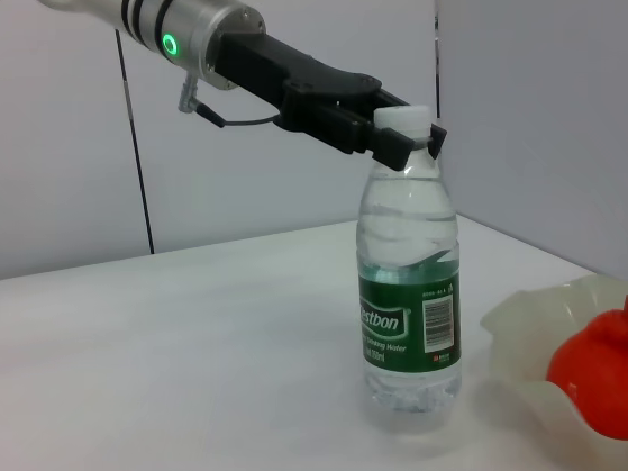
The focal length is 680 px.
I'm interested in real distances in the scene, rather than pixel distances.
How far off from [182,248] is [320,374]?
38.9cm

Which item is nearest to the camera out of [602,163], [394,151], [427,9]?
[394,151]

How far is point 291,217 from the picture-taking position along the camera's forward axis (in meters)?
0.90

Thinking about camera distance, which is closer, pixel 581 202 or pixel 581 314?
pixel 581 314

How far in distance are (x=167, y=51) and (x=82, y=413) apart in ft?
0.87

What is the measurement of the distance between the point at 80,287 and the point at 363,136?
47.0 cm

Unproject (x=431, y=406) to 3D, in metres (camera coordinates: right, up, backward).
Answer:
(0.074, -0.108, -0.433)

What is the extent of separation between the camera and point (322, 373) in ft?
1.72

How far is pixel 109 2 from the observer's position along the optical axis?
449 mm

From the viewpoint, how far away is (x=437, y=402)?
433 millimetres

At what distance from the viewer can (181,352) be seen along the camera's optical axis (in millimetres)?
578

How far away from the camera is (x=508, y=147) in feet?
2.57

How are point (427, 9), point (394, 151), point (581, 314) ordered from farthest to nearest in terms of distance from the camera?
point (427, 9), point (581, 314), point (394, 151)

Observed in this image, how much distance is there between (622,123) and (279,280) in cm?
36.2

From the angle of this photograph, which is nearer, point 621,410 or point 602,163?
point 621,410

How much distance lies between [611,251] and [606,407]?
0.973ft

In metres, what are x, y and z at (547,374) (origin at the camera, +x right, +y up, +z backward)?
(0.150, -0.089, -0.442)

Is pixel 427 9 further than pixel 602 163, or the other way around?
pixel 427 9

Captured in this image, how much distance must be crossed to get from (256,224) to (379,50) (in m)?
0.27

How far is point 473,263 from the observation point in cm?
73.0

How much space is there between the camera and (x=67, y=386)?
53.7cm

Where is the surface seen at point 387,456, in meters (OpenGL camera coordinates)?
(0.045, -0.135, -0.420)

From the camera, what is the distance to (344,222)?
3.031 ft
